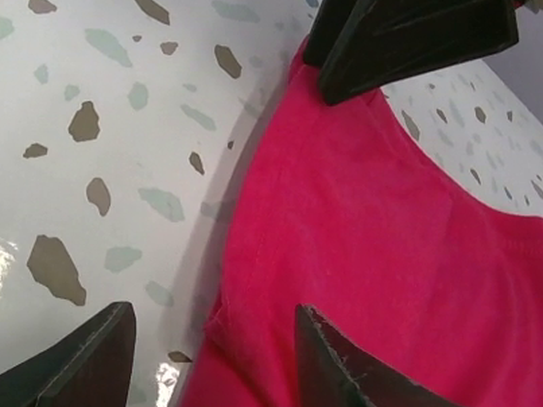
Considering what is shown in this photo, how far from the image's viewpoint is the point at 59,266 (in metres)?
0.161

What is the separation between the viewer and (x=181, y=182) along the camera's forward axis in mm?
207

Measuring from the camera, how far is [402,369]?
22.1 centimetres

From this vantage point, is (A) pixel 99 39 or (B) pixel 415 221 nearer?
(A) pixel 99 39

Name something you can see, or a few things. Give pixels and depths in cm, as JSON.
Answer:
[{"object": "shirt", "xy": [407, 263], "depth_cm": 25.1}]

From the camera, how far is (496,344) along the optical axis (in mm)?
292

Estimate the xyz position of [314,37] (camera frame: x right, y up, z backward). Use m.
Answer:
(0.020, 0.079, -0.256)

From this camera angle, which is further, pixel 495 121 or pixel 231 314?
pixel 495 121

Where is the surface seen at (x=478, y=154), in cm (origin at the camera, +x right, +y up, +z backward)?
(15.3, 3.6, -39.8)

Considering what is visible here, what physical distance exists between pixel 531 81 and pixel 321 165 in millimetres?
394

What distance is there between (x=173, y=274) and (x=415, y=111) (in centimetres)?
23.6

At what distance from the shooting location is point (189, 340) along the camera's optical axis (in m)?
0.179

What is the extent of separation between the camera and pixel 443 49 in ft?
0.745

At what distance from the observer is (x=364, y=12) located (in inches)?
8.47

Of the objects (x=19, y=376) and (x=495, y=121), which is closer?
(x=19, y=376)

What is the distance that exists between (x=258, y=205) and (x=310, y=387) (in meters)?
0.103

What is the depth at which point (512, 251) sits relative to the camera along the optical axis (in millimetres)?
350

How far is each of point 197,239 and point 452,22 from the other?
13.5cm
